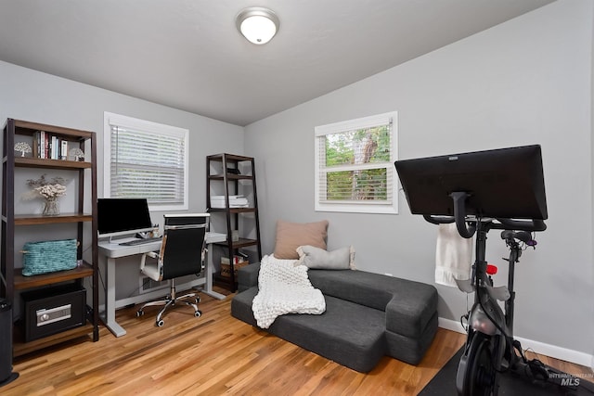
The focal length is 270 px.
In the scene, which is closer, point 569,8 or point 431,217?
point 431,217

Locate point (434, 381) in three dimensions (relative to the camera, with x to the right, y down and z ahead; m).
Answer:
(0.90, 1.19, 1.73)

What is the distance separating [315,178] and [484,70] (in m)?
2.00

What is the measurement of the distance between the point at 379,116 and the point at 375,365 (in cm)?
234

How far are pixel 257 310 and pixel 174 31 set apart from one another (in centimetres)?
241

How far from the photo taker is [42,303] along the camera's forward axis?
2100 mm

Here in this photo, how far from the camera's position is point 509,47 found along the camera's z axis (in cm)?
215

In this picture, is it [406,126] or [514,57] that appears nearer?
[514,57]

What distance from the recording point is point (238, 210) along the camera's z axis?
373cm

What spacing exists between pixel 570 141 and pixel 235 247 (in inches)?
137

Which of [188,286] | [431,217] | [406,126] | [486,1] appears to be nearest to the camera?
[431,217]

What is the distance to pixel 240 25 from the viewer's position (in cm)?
196

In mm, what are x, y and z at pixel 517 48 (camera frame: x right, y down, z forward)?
(1750, -1186, 2113)

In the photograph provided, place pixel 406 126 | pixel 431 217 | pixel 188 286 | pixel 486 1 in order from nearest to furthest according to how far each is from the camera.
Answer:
pixel 431 217, pixel 486 1, pixel 406 126, pixel 188 286

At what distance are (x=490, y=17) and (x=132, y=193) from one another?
3.86m

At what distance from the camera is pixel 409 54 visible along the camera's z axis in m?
2.54

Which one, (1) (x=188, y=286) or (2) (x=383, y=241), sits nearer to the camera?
(2) (x=383, y=241)

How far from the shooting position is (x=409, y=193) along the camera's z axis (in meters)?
1.33

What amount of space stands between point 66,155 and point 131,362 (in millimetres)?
1863

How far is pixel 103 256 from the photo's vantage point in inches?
112

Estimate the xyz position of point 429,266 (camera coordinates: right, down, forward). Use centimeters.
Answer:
(127, 66, 255)

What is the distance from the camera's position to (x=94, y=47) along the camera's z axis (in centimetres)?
216

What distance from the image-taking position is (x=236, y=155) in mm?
3934
